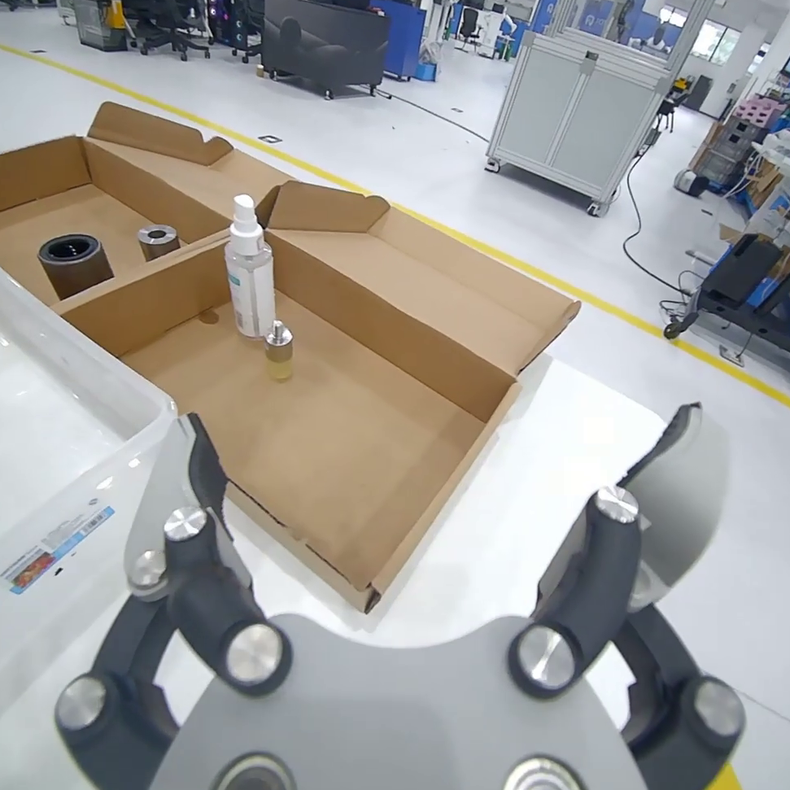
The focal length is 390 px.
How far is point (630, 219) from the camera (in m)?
2.763
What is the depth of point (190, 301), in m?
0.400
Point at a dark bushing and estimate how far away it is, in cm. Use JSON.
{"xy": [75, 262], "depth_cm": 33.4}
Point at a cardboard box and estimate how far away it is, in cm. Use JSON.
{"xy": [415, 333], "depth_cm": 39.1}
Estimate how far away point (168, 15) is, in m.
3.260
